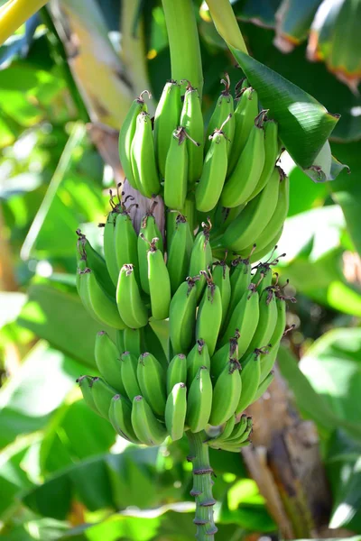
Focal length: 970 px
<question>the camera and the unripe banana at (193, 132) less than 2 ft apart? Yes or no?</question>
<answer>no</answer>
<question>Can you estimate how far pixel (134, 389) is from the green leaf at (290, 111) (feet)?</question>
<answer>Around 1.6 ft, point to point.</answer>
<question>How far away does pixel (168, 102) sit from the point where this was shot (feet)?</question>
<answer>Roughly 4.9 ft from the viewpoint.</answer>
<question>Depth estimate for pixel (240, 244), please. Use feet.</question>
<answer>About 5.0 ft.</answer>
